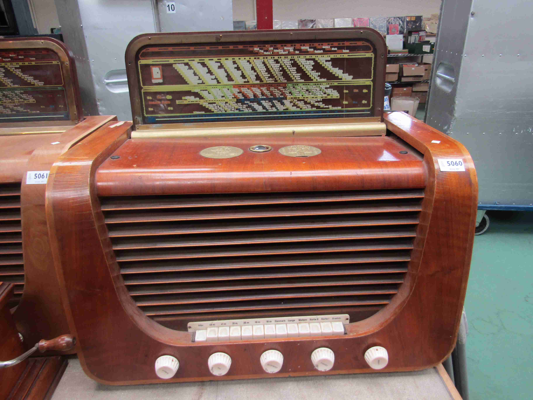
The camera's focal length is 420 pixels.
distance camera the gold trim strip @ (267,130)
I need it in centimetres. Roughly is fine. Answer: around 75 centimetres
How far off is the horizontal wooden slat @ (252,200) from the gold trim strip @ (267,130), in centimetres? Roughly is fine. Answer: around 22 centimetres
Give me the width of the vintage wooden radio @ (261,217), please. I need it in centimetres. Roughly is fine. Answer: around 61 centimetres
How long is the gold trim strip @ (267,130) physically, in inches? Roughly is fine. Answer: around 18 inches
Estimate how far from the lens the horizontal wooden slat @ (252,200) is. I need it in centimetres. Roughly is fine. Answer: around 57 centimetres
